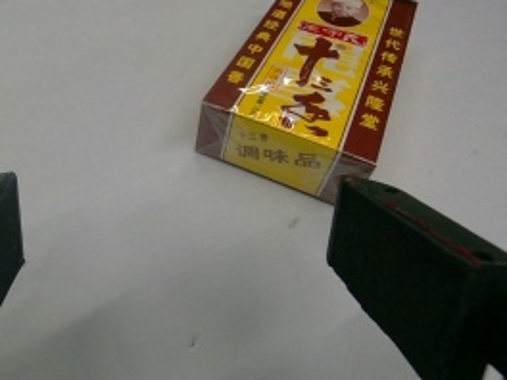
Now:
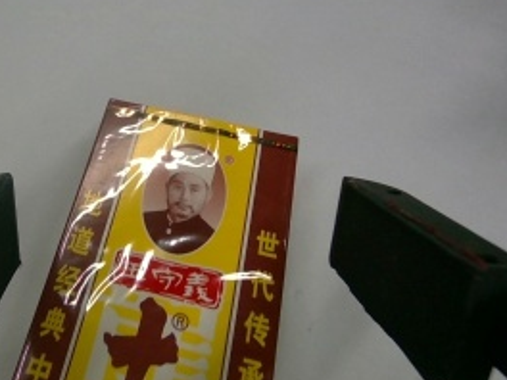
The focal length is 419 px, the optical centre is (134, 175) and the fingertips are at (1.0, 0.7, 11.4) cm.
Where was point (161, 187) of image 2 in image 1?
[328, 4]
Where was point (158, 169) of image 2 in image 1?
out of view
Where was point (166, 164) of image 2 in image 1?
out of view
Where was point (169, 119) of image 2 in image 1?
out of view
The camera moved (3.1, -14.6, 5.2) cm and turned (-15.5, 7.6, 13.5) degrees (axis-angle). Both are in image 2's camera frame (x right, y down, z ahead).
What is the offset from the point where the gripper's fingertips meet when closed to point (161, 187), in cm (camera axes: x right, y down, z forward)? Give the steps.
Match in image 1: (328, 4)
Lens distortion: small
Corrected for the turn = (328, 4) rotated by (15.5, -7.6, -13.5) degrees = (228, -177)
Shift in y = -177 − 187 = -364 px
Pixels from centre = -177 − 175 = -352 px
Depth = (focal length × move down − pixels from centre × move ahead) ÷ shift = (419 × (-14.6) − (-352) × 5.2) ÷ (-364) = (-6117.4 − (-1830.4)) ÷ (-364) = -4287 ÷ (-364) = 11.8 cm
Right of the camera = (x − centre x) × depth ÷ focal length = (161 − 134) × 11.8 ÷ 419 = 0.8 cm
Down from the camera = (y − centre y) × depth ÷ focal length = (187 − 175) × 11.8 ÷ 419 = 0.3 cm
Offset = (right, down, depth) − fingertips = (0.8, 0.3, 11.8) − (1.0, 0.7, 11.4) = (-0.2, -0.4, 0.4) cm
Would closing now pinch that exact spot? maybe
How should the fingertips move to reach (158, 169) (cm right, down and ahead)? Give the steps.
Match in image 1: out of view, so can't triangulate
Estimated depth ≈ 11.9 cm
Right of the camera = (x − centre x) × depth ÷ focal length = (158 − 134) × 11.9 ÷ 419 = 0.7 cm
Down from the camera = (y − centre y) × depth ÷ focal length = (169 − 175) × 11.9 ÷ 419 = -0.2 cm
Offset = (right, down, depth) − fingertips = (0.7, -0.2, 11.9) − (1.0, 0.7, 11.4) = (-0.3, -0.9, 0.5) cm
Would closing now pinch that exact spot? maybe
